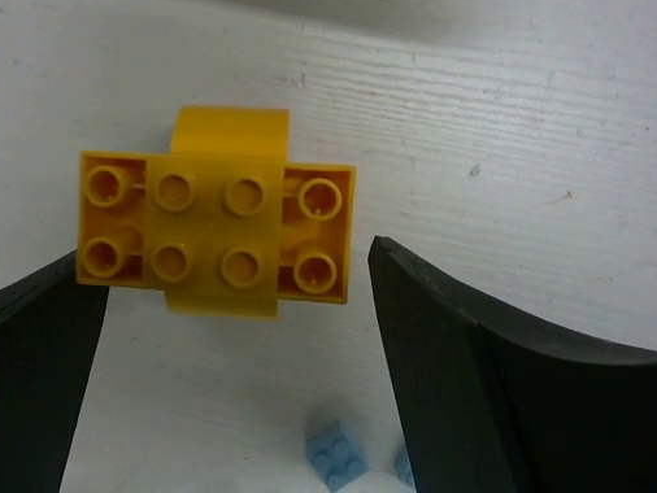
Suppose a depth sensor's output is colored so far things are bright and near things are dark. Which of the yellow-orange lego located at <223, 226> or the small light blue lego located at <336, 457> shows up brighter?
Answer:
the small light blue lego
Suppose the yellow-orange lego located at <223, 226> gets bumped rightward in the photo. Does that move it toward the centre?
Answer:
yes
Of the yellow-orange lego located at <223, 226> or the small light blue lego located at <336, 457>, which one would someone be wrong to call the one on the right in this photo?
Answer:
the yellow-orange lego
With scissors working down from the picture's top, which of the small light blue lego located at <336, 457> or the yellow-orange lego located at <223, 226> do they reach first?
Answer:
the yellow-orange lego
